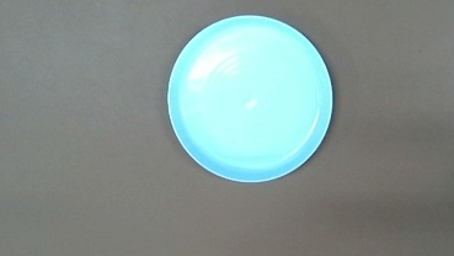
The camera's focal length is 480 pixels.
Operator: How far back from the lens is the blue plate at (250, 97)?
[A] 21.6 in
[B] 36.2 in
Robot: A
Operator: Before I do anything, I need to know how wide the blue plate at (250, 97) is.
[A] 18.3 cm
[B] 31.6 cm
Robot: A
